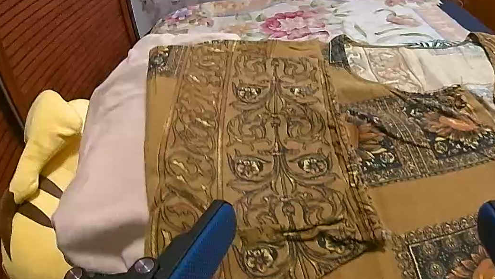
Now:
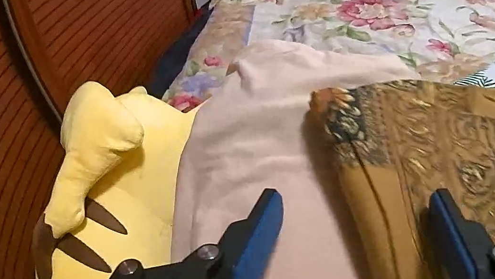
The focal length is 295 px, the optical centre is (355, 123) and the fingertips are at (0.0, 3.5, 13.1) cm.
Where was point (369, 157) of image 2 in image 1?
[161, 73]
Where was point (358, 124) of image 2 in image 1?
[163, 60]
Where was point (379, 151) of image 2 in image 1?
[170, 71]
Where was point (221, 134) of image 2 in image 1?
[108, 87]
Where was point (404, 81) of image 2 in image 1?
[213, 40]
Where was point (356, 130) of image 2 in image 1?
[160, 62]
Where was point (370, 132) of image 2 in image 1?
[169, 63]
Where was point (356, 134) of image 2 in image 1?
[159, 64]
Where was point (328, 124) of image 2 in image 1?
[150, 63]
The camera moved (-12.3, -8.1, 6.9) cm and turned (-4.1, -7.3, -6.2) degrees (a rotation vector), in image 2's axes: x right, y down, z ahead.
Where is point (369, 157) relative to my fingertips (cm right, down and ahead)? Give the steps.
Match in image 1: (161, 73)
Lens distortion: too large to triangulate
Depth ≈ 13.0 cm
Right of the camera = (x - centre x) × depth / focal length = (369 - 355) × 13.0 / 295 = 0.6 cm
Down from the camera = (y - centre y) × depth / focal length = (157 - 123) × 13.0 / 295 = 1.5 cm
From the fingertips = (right, down, depth) - fingertips = (0.6, 1.5, 13.0) - (0.0, 3.5, 13.1) = (0.6, -2.0, -0.1) cm
Between the fingers? no
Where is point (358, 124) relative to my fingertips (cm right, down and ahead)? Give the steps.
Match in image 1: (163, 60)
Lens distortion: too large to triangulate
Depth ≈ 14.0 cm
Right of the camera = (x - centre x) × depth / focal length = (358 - 355) × 14.0 / 295 = 0.1 cm
Down from the camera = (y - centre y) × depth / focal length = (124 - 123) × 14.0 / 295 = 0.0 cm
From the fingertips = (right, down, depth) - fingertips = (0.1, 0.0, 14.0) - (0.0, 3.5, 13.1) = (0.1, -3.5, 0.9) cm
Between the fingers? no
